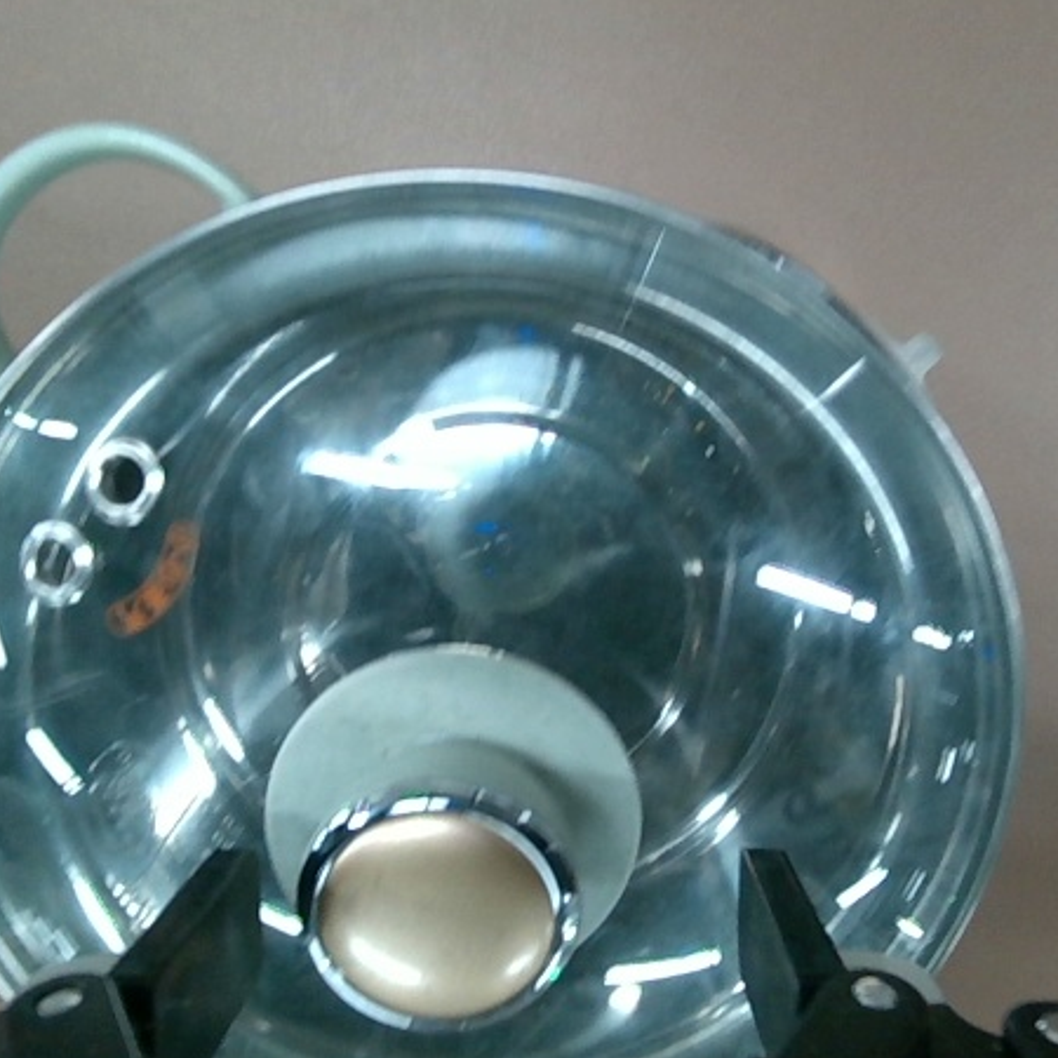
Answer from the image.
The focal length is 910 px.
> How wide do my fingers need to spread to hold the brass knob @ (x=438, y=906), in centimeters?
3.7 cm
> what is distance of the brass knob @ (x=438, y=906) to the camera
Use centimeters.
14.2 cm
